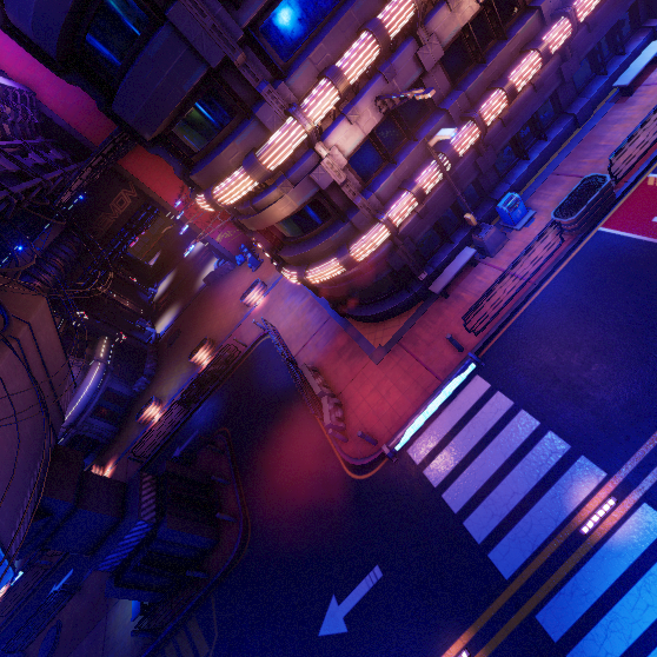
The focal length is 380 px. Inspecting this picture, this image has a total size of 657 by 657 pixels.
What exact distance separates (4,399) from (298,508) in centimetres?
1100

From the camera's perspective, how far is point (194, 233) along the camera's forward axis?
121ft

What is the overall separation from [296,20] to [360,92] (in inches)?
110

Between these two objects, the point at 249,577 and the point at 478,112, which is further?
the point at 249,577

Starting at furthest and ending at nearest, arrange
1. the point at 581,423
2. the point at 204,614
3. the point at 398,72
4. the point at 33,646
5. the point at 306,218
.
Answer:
the point at 33,646, the point at 204,614, the point at 306,218, the point at 398,72, the point at 581,423

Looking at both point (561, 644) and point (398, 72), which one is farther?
point (398, 72)

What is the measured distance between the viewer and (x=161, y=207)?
3486cm

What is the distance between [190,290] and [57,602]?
28336 millimetres

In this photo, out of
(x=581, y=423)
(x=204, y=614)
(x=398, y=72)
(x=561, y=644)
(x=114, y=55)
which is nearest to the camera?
(x=561, y=644)

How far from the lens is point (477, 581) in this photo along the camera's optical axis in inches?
401

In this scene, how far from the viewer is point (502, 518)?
1055cm

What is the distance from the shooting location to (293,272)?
652 inches

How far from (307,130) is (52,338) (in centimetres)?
1509

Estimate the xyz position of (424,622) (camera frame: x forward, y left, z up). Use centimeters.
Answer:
(1056, -269, -814)

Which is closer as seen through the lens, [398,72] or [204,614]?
[398,72]

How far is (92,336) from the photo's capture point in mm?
37601

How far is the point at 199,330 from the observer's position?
34.4m

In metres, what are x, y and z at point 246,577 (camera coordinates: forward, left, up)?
(15.76, 3.28, -10.08)

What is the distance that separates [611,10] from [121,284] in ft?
177

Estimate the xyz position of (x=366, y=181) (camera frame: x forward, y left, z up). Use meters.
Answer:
(14.40, -1.51, 5.70)

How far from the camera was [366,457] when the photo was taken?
47.9ft

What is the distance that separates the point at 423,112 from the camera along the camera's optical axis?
14.1 meters

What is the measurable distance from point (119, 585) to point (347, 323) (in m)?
15.2
